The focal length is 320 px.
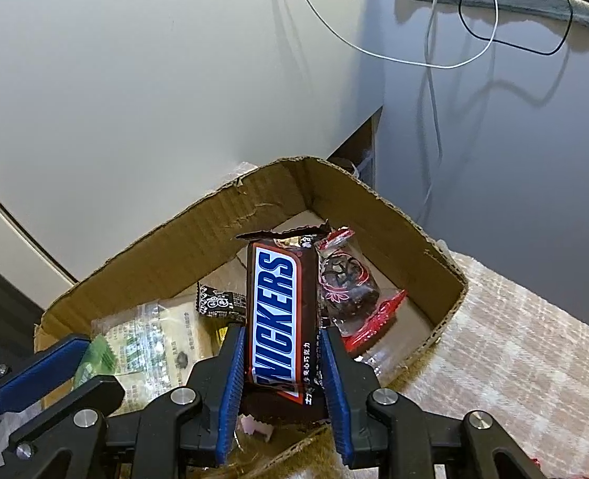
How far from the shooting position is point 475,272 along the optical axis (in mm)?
228

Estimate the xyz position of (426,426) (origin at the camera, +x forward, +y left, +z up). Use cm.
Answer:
(6.4, -3.3, -4.5)

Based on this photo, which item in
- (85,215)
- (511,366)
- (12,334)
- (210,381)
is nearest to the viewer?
(210,381)

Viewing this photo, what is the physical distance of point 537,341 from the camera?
0.180 metres

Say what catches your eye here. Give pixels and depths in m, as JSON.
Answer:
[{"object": "red-ended dark snack", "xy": [353, 300], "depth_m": 0.193}, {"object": "checked cloth", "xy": [539, 372], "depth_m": 0.166}, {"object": "small dark candy", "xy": [220, 301], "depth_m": 0.209}, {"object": "pale biscuit pack", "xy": [156, 341], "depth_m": 0.184}]

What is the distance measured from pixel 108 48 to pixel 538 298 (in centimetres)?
40.2

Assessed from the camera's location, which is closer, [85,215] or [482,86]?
[85,215]

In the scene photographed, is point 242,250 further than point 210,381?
Yes

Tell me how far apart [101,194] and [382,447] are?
287mm

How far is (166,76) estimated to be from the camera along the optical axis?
0.256 metres

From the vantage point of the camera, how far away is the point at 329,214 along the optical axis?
26.7 cm

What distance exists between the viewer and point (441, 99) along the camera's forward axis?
1.762ft

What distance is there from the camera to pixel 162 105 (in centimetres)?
26.8

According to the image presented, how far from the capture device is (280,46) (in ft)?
1.146

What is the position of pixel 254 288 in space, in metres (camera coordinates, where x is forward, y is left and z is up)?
(0.116, 0.015, -0.018)

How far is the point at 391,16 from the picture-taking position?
1.534 ft

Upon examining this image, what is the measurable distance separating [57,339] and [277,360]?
20.6 centimetres

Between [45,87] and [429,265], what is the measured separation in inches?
11.73
